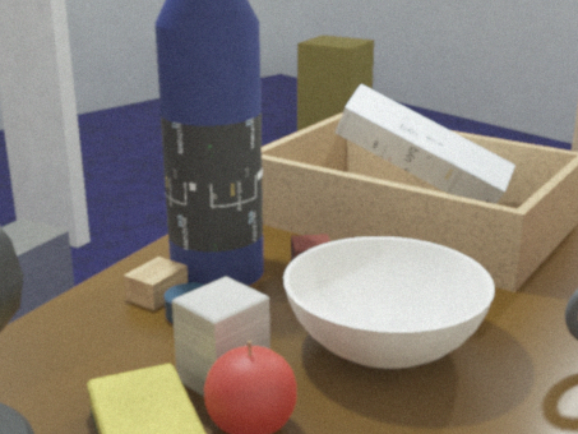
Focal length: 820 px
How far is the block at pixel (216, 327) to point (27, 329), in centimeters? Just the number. 20.8
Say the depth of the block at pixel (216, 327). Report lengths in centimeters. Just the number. 55.1
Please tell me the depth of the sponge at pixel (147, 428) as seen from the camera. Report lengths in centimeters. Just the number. 51.3
